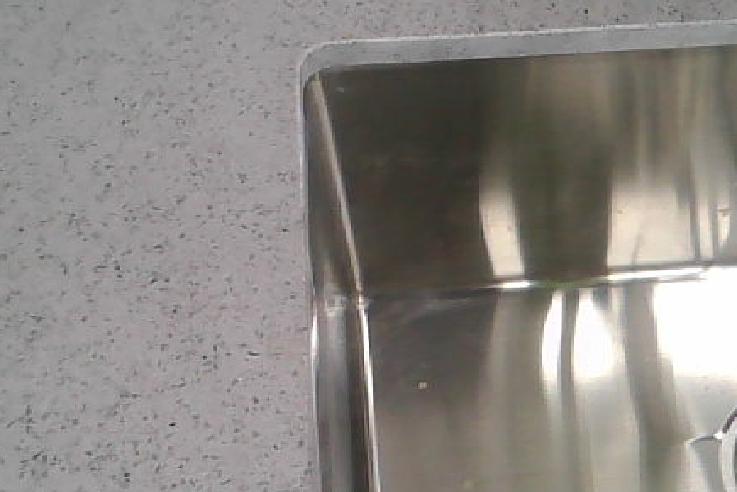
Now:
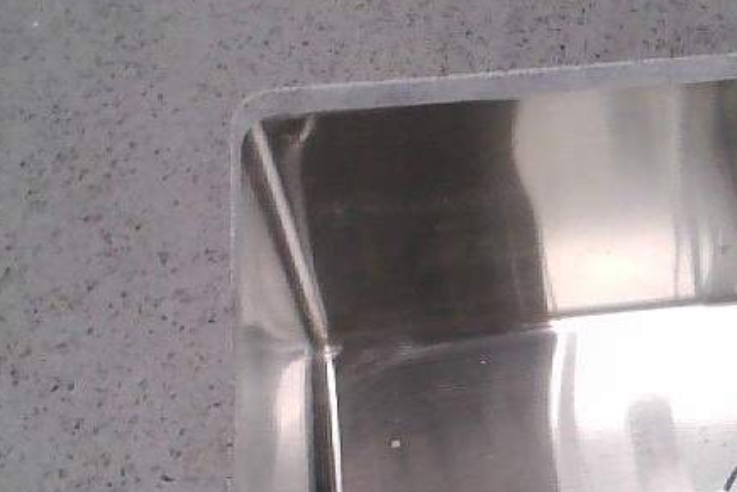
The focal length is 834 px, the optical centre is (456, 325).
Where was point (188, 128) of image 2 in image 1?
[259, 72]
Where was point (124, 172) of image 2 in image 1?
[205, 107]
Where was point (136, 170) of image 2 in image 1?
[215, 106]
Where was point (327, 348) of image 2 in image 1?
[360, 299]
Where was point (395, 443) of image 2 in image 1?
[422, 385]
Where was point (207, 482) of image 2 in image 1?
[287, 357]
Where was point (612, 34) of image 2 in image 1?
[630, 3]
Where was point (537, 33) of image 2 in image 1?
out of view
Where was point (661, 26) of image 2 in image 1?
out of view
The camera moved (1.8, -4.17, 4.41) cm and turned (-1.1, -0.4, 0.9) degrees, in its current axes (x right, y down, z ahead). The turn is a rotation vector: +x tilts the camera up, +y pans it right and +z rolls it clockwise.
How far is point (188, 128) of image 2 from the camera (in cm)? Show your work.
Match in image 1: (259, 72)
Lens distortion: small
With the camera's turn undone = (259, 72) rotated by (1.1, 0.4, -0.9) degrees = (260, 58)
Parallax in x = 260 - 188 = 72 px
Pixels from centre = 260 - 456 = -196 px
Depth = (focal length * move right - pixels from centre * move ahead) / parallax = (834 * 1.8 - (-196) * 4.41) / 72 = (1501.2 - (-864.36)) / 72 = 2365.56 / 72 = 32.9 cm
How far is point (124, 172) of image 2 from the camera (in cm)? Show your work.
Match in image 1: (205, 107)
Lens distortion: small
With the camera's turn undone = (205, 107) rotated by (1.1, 0.4, -0.9) degrees = (207, 94)
Parallax in x = 207 - 124 = 83 px
Pixels from centre = 207 - 456 = -249 px
Depth = (focal length * move right - pixels from centre * move ahead) / parallax = (834 * 1.8 - (-249) * 4.41) / 83 = (1501.2 - (-1098.09)) / 83 = 2599.29 / 83 = 31.3 cm
